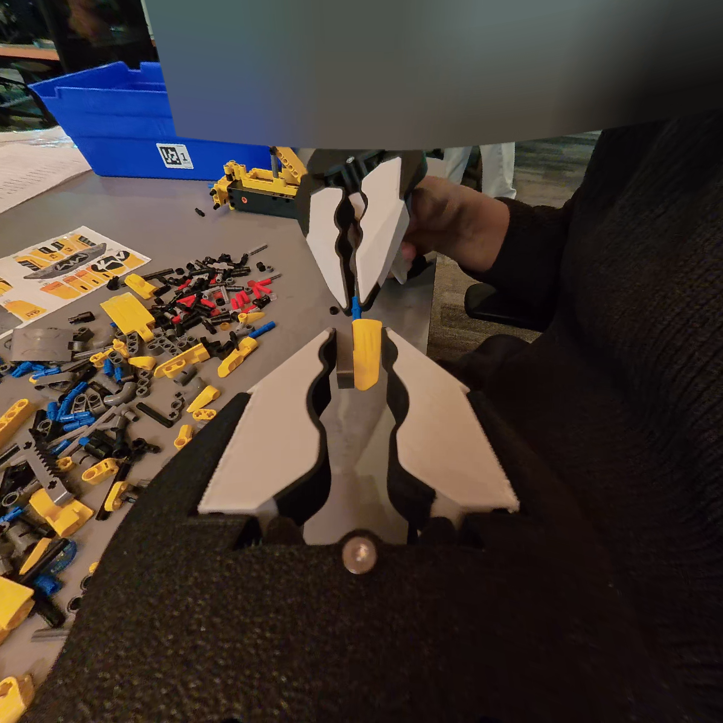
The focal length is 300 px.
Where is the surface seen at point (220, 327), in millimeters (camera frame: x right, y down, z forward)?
(-122, -30, 262)

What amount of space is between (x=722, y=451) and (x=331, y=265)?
193 millimetres

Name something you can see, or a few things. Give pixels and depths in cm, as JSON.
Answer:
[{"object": "grey table", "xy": [297, 273], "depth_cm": 31.3}, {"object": "grey block", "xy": [345, 373], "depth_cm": 13.5}, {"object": "sticker sheet", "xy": [66, 266], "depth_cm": 31.1}, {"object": "partly built yellow model", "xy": [258, 191], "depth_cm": 37.0}, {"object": "small blue pin", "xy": [355, 312], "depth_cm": 15.6}, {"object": "blue bin", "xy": [117, 129], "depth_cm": 40.3}]

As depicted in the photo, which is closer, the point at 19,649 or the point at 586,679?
the point at 586,679

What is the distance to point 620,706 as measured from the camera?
0.038 metres

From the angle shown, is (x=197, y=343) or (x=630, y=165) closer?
(x=630, y=165)

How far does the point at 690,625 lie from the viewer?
0.413 ft

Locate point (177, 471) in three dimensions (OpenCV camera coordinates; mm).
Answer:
(-42, 25, 70)

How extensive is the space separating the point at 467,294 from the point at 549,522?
0.425 meters

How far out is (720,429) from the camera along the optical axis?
0.412 feet

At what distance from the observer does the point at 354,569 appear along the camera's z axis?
0.052 meters

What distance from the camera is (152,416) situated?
20.1 cm

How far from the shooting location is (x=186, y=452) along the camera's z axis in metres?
0.075

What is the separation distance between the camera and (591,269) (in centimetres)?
20.7

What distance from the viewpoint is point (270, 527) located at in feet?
0.193

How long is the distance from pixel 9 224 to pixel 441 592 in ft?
1.867

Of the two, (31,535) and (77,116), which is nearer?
(31,535)
